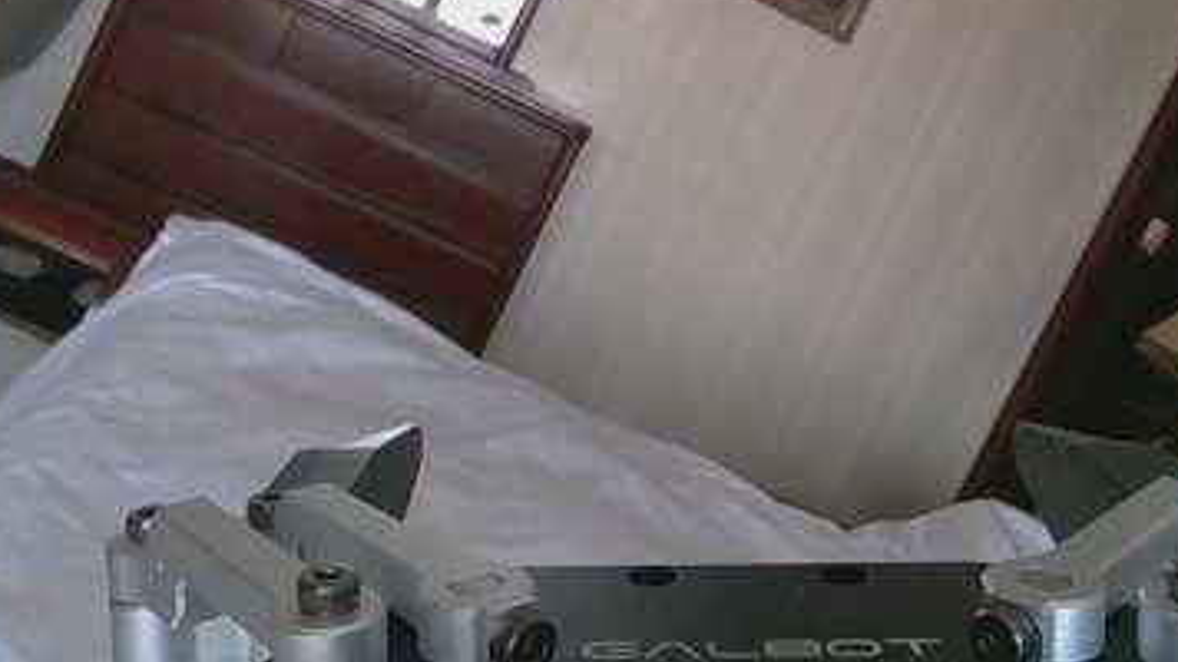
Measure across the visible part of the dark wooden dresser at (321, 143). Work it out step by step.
Actual size: about 108.6 cm
Opposite edges: (96, 44), (535, 239)
Size in pixels = sqrt((535 - 96)^2 + (239 - 44)^2) = 480 px
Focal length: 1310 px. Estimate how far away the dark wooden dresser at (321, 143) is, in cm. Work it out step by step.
Distance from the camera = focal length * actual size / size in pixels = 1310 * 108.6 / 480 = 296.4 cm
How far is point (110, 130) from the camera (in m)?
2.951
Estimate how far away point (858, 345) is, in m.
3.697
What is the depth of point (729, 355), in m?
3.651
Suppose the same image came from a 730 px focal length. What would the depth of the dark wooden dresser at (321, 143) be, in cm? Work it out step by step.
Distance from the camera = focal length * actual size / size in pixels = 730 * 108.6 / 480 = 165.2 cm
